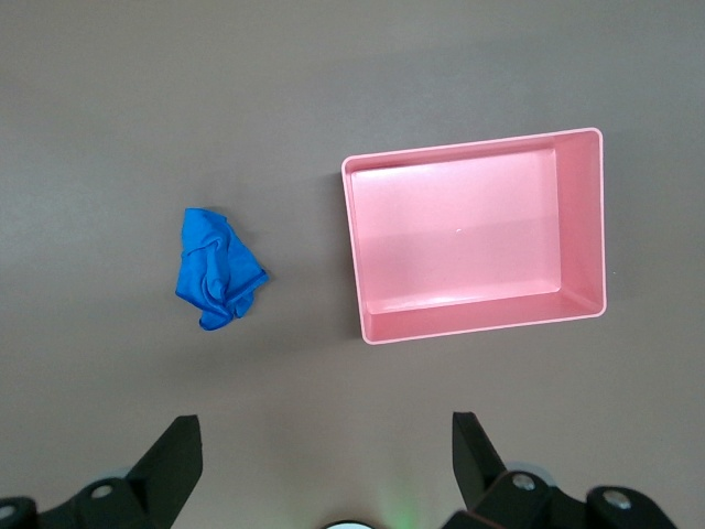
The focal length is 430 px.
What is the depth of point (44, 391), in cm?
66.5
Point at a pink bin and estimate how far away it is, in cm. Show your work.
Position in the image: (478, 236)
Endpoints: (353, 251), (602, 221)
Size in pixels = √((602 - 353)² + (251 - 221)²) = 251 px
Physical size ≈ 33.0 cm
Distance = focal length · physical size / size in pixels = 430 · 33.0 / 251 = 56.5 cm
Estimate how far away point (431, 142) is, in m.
0.598
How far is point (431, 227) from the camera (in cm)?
62.6
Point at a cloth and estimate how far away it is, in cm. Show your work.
Position in the image: (221, 274)
Endpoints: (182, 230), (244, 314)
Size in pixels = √((244 - 182)² + (314 - 230)²) = 104 px
Physical size ≈ 14.7 cm
Distance = focal length · physical size / size in pixels = 430 · 14.7 / 104 = 60.8 cm
